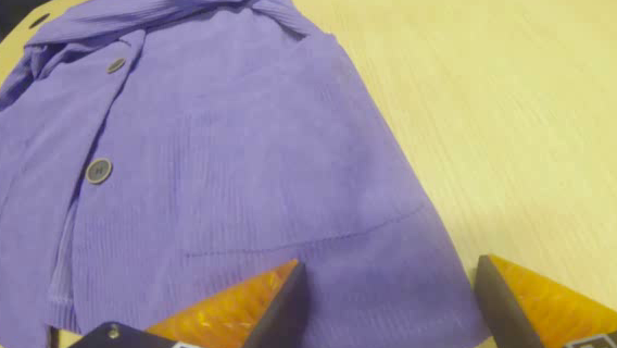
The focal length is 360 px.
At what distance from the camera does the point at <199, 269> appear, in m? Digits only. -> 0.167
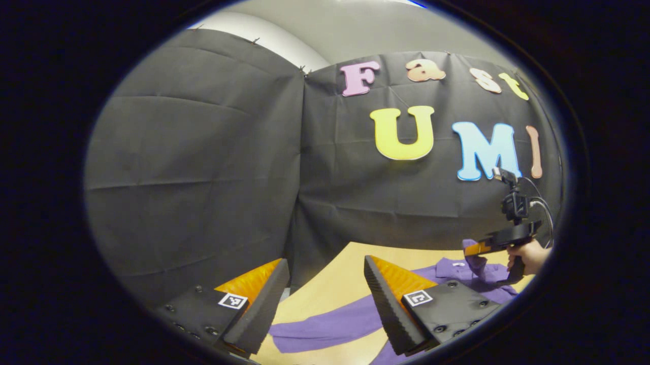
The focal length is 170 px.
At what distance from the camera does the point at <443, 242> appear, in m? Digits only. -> 0.590
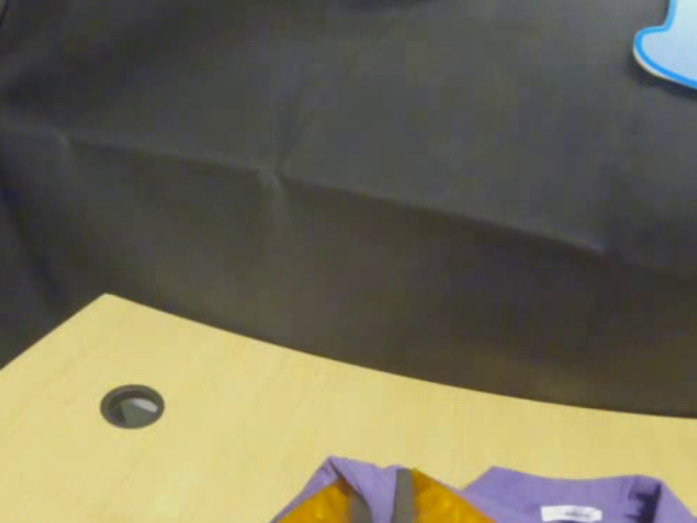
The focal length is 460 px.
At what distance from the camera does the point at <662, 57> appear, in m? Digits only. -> 0.297
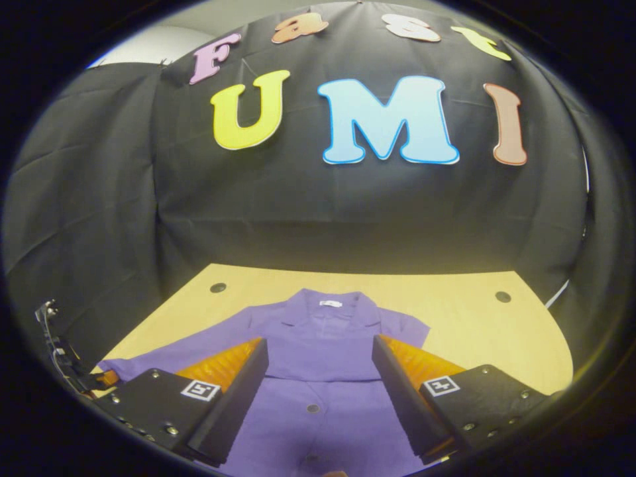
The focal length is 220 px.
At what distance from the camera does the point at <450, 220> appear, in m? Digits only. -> 0.502
